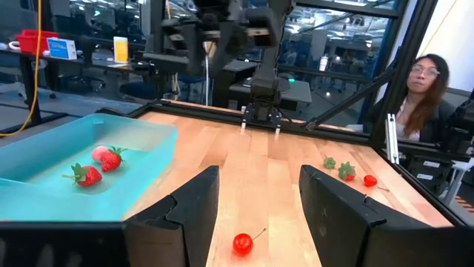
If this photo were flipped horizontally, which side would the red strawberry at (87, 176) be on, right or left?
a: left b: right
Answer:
b
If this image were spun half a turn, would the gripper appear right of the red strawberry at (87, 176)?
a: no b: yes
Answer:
a
